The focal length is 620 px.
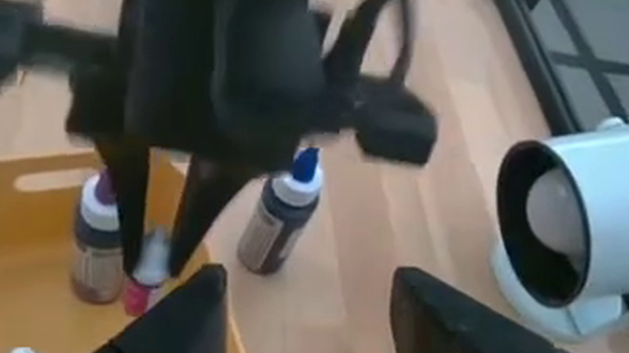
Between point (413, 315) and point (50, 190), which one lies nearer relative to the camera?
point (413, 315)

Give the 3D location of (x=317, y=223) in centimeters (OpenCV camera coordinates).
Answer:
(0.1, 3.5, 47.2)

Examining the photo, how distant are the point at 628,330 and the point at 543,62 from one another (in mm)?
294

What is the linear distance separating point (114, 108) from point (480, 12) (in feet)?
1.956

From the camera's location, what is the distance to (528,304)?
1.550 feet

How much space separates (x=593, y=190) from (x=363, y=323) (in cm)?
16.6

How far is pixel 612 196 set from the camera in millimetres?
375

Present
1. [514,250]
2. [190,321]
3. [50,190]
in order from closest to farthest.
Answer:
[190,321] → [50,190] → [514,250]

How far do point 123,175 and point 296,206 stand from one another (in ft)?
0.515

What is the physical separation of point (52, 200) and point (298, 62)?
0.247 metres

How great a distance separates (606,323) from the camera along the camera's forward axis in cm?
47.3

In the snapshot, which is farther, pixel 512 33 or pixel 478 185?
pixel 512 33

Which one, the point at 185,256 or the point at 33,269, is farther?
the point at 33,269

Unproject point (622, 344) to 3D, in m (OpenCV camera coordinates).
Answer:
(0.231, 0.128, 0.495)

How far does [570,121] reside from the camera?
630 millimetres

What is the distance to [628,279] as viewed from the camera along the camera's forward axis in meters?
0.386

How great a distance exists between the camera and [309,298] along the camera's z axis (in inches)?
16.96

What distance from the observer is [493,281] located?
494 mm

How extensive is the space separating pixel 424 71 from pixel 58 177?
39.0 cm

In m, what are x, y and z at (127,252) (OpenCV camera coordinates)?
(-0.078, 0.031, 0.252)

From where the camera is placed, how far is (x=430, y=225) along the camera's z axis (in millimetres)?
508

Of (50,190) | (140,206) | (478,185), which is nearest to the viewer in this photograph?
(140,206)

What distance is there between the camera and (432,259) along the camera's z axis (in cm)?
48.6
